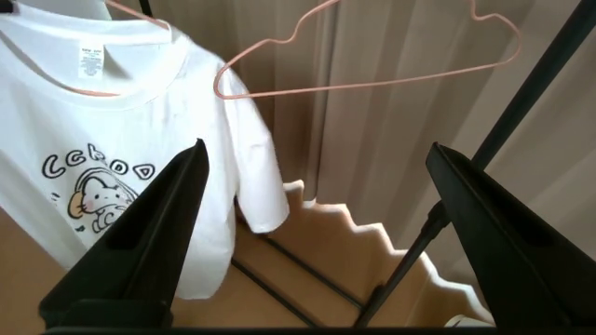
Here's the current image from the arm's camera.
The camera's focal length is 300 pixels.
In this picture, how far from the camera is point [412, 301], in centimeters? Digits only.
120.2
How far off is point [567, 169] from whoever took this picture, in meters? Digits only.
0.686
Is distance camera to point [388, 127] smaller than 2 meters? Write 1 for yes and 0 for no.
1
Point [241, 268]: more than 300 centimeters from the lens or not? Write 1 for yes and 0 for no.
0
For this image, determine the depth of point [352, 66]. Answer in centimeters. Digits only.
87.0
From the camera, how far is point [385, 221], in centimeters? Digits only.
126.4
